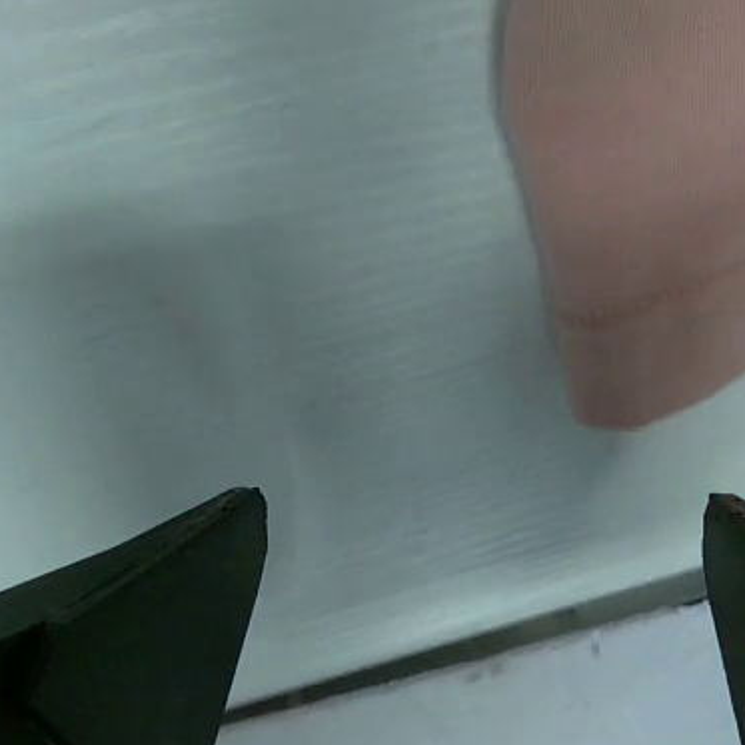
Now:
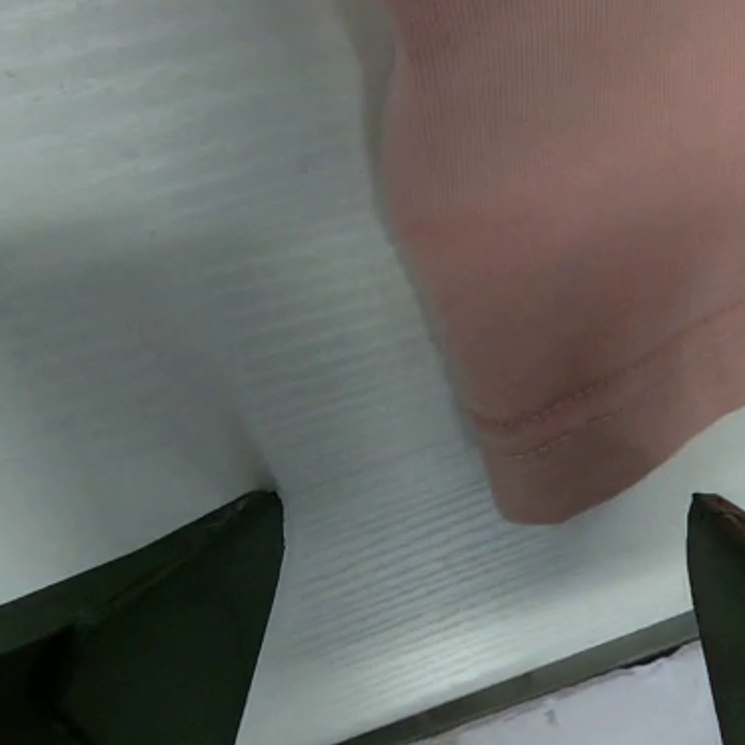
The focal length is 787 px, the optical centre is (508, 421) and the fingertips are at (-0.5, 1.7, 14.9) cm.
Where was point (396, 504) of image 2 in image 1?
[471, 409]
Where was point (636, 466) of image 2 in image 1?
[708, 380]
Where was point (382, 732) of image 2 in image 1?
[431, 652]
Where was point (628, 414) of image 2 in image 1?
[706, 324]
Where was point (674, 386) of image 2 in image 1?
out of view
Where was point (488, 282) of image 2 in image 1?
[587, 179]
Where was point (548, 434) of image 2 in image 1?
[628, 334]
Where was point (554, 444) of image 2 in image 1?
[633, 344]
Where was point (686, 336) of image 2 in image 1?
out of view
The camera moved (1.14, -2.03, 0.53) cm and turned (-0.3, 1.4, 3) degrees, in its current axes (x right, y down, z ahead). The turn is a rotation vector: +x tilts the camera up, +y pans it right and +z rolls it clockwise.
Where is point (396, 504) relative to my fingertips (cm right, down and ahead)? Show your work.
In image 1: (471, 409)
Lens distortion: small
Without the rotation = (471, 409) rotated by (0.3, -1.4, -3) degrees = (451, 407)
Shift in y = 407 - 504 = -97 px
Pixels from centre = 407 - 421 = -14 px
Depth = (focal length × move down - pixels from centre × move ahead) / shift = (787 × (-2.03) - (-14) × 0.53) / (-97) = (-1597.61 - (-7.42)) / (-97) = -1590.19 / (-97) = 16.4 cm
Right of the camera = (x - centre x) × depth / focal length = (396 - 508) × 16.4 / 787 = -2.3 cm
Down from the camera = (y - centre y) × depth / focal length = (504 - 421) × 16.4 / 787 = 1.7 cm
Offset = (right, down, depth) - fingertips = (-2.3, 1.7, 16.4) - (-0.5, 1.7, 14.9) = (-1.8, 0.0, 1.5) cm
Would closing now pinch that exact spot? maybe
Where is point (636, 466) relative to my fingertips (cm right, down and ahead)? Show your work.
In image 1: (708, 380)
Lens distortion: small
Without the rotation = (708, 380) rotated by (0.3, -1.4, -3) degrees = (685, 366)
Shift in y = 366 - 466 = -100 px
Pixels from centre = 366 - 421 = -55 px
Depth = (focal length × move down - pixels from centre × move ahead) / shift = (787 × (-2.03) - (-55) × 0.53) / (-100) = (-1597.61 - (-29.15)) / (-100) = -1568.46 / (-100) = 15.7 cm
Right of the camera = (x - centre x) × depth / focal length = (636 - 508) × 15.7 / 787 = 2.6 cm
Down from the camera = (y - centre y) × depth / focal length = (466 - 421) × 15.7 / 787 = 0.9 cm
Offset = (right, down, depth) - fingertips = (2.6, 0.9, 15.7) - (-0.5, 1.7, 14.9) = (3.1, -0.8, 0.8) cm
Would closing now pinch that exact spot? maybe
